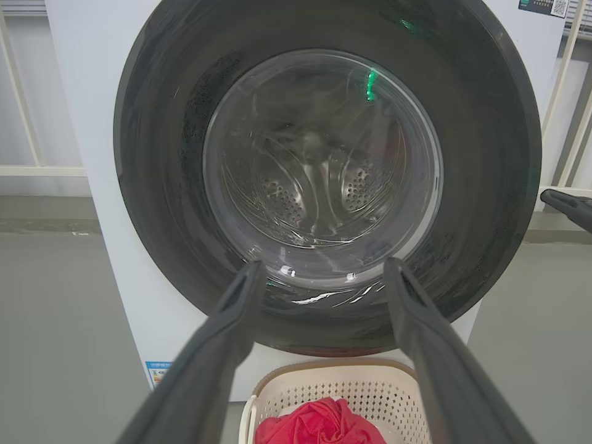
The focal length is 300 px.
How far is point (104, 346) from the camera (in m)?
0.727
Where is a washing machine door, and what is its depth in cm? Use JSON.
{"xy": [482, 184], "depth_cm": 37.1}
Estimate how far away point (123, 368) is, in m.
0.675
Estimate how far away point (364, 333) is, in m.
0.469
